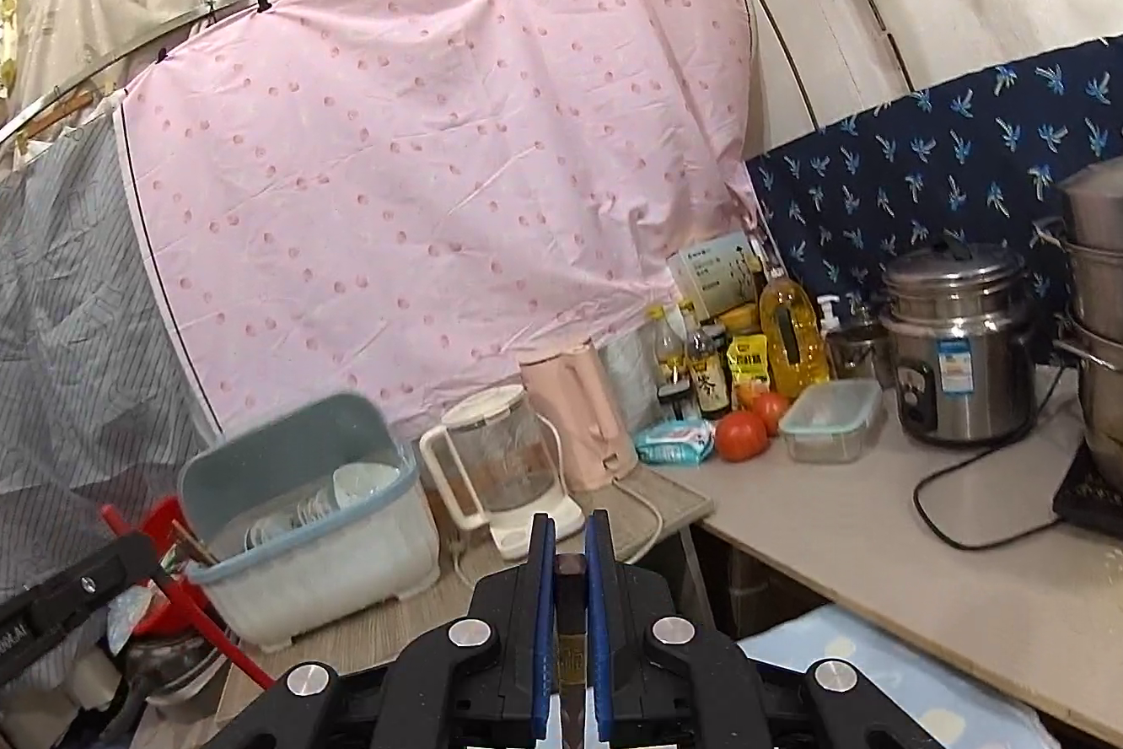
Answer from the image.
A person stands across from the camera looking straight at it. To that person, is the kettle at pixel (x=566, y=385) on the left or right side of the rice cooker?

right

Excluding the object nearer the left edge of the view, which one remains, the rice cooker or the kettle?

the rice cooker

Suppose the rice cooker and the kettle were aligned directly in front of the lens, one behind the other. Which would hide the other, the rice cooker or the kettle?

the rice cooker

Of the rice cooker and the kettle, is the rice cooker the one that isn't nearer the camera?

no

